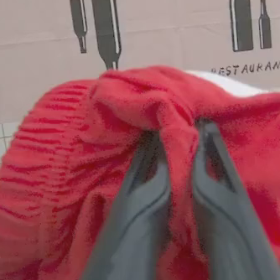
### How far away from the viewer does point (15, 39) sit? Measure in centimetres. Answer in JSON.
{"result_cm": 76.9}

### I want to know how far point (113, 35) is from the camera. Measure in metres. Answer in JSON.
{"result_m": 0.791}

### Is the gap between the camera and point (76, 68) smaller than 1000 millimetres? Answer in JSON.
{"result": true}

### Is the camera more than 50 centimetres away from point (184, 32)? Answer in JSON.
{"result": true}

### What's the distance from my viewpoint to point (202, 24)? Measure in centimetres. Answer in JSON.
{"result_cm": 80.9}

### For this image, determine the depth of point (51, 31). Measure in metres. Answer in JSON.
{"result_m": 0.774}

